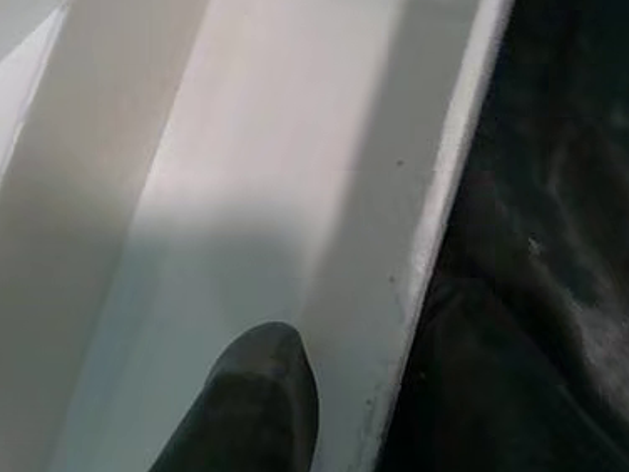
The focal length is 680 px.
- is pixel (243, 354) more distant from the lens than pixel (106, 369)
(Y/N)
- N.
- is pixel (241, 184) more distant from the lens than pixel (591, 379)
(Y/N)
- Y.
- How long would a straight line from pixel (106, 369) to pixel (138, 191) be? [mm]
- About 39 millimeters.
